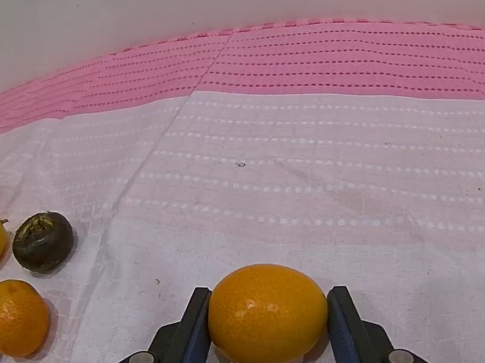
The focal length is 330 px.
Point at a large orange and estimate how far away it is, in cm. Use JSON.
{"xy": [266, 315], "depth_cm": 9.8}
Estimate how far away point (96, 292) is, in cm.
14.2
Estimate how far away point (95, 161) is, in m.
0.217
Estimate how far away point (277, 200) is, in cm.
16.7
